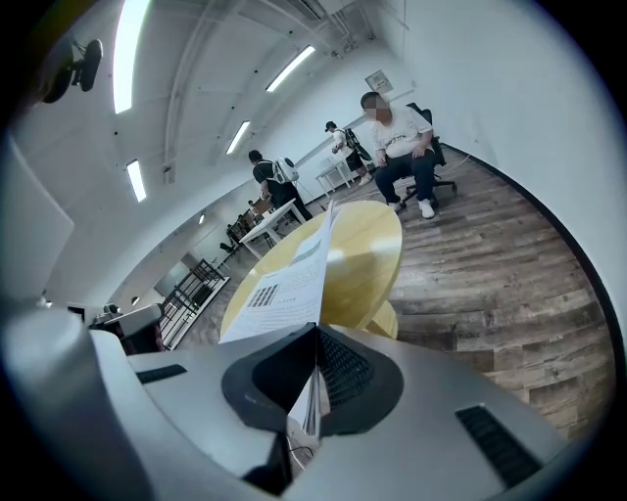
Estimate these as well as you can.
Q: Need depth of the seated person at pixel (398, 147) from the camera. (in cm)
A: 112 cm.
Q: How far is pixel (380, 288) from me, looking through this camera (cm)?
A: 19 cm.
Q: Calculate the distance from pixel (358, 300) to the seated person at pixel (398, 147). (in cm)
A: 158 cm.
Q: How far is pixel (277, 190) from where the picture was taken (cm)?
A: 209 cm.
